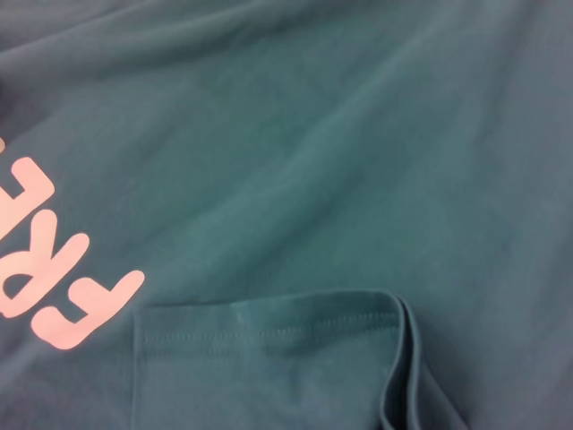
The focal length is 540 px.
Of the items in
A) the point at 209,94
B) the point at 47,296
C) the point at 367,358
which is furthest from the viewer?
the point at 209,94

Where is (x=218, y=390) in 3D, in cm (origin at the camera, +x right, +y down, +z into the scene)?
(-2.9, 6.9, 21.8)

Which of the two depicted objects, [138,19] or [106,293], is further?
[138,19]

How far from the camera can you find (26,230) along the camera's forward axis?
0.27 m

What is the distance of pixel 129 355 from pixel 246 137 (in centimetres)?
11.7

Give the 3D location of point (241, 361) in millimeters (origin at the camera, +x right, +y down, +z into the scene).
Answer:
(-21, 59, 222)

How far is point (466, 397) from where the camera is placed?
0.21 metres

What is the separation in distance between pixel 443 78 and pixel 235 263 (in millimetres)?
145

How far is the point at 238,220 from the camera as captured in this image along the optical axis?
25.2cm

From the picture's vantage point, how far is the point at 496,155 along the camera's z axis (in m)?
0.26

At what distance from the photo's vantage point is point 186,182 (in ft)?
0.88

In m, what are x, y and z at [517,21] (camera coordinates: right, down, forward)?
(0.124, -0.107, 0.300)

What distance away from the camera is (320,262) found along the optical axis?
23.9 cm

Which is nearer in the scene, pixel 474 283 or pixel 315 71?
pixel 474 283

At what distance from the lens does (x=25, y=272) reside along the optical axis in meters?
0.25

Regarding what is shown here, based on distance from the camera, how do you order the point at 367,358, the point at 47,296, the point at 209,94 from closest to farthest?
the point at 367,358 < the point at 47,296 < the point at 209,94

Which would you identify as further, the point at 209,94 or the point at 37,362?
the point at 209,94

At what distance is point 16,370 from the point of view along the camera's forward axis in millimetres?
224

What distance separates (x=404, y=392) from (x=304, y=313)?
1.97 inches

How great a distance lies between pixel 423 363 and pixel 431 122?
11.8 cm

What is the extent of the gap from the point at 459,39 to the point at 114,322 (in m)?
0.23

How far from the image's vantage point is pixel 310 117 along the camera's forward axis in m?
0.28

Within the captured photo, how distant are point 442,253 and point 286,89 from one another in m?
0.12
